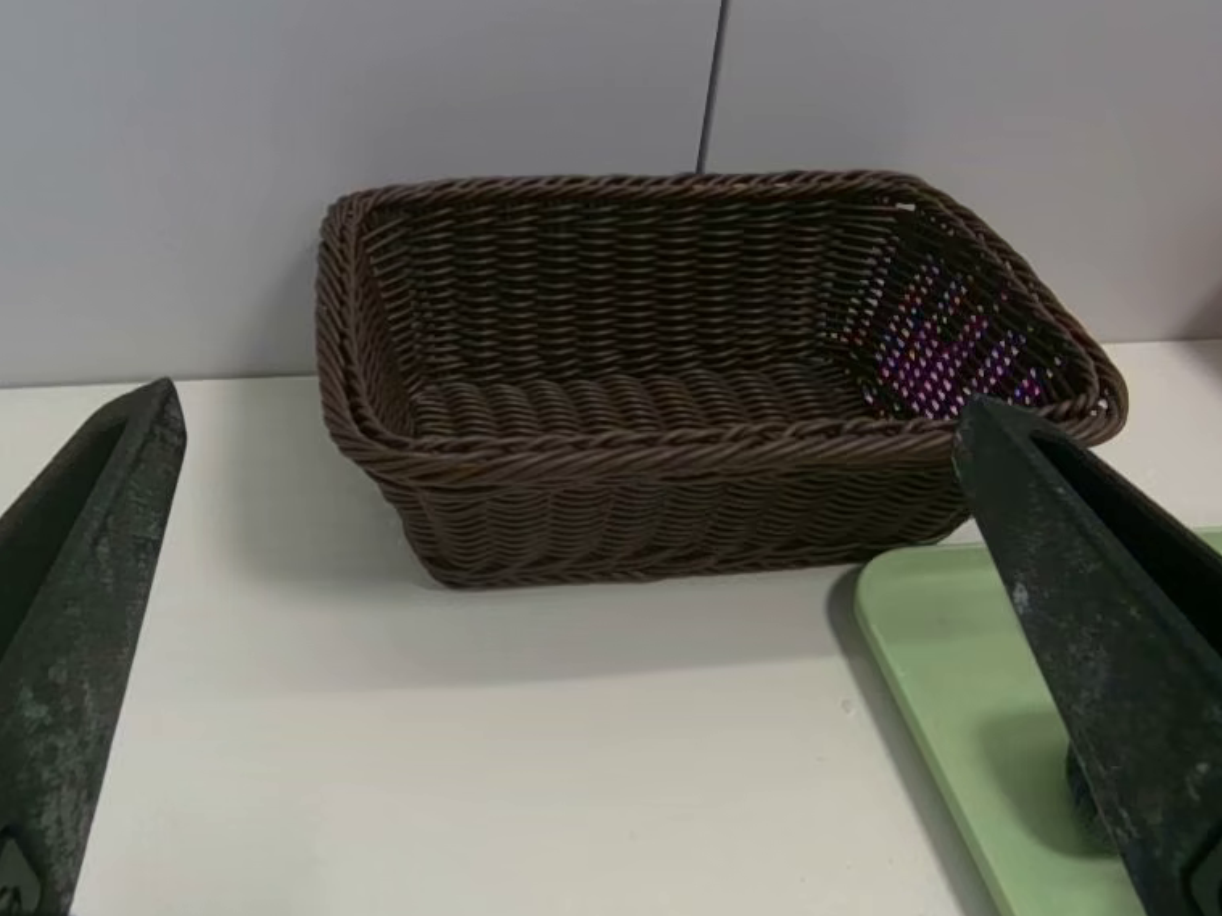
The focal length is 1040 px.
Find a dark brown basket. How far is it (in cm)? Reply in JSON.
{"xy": [654, 366], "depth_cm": 53.5}
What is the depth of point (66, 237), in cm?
48.7
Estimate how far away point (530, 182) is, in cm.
48.4
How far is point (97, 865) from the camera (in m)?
0.33
